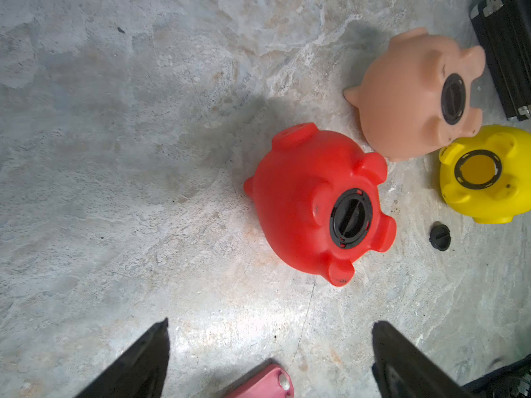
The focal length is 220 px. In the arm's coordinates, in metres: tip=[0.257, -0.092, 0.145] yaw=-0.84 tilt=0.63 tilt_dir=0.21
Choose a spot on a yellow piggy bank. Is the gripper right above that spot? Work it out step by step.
Yellow piggy bank: pixel (492, 167)
Spot straight below the gripper: (223, 266)
Offset right in the picture ≈ 0.312 m
Offset up in the picture ≈ 0.102 m
Picture right, in the arm's axes = (cos(yaw), sin(yaw)) = (cos(-0.84), sin(-0.84)) = (0.667, -0.745)
Picture up, in the arm's axes = (-sin(yaw), cos(yaw)) = (0.745, 0.667)
Move = offset right × picture right + offset up × picture up = 0.312 × (0.667, -0.745) + 0.102 × (0.745, 0.667) = (0.284, -0.164) m
Goal = tip + move = (0.257, -0.092) + (0.284, -0.164) = (0.541, -0.256) m
Distance to move = √(0.284² + (-0.164)²) = 0.328 m
Lined up (within 0.02 m)? 0.328 ≥ 0.02, so no
